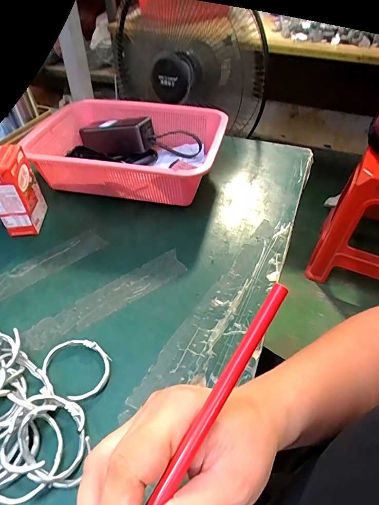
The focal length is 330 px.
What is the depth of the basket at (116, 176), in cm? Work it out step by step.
Edge pixels: (23, 138), (214, 161)
True span ≈ 32.4 cm
Span in pixels = √((214 − 23)² + (161 − 138)²) = 192 px
Depth = focal length × true span ÷ span in pixels = 330 × 32.4 ÷ 192 = 55.7 cm
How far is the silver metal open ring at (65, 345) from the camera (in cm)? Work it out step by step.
Edge pixels: (57, 345), (101, 391)
True span ≈ 6.3 cm
Span in pixels = √((101 − 57)² + (391 − 345)²) = 64 px
Depth = focal length × true span ÷ span in pixels = 330 × 6.3 ÷ 64 = 32.5 cm
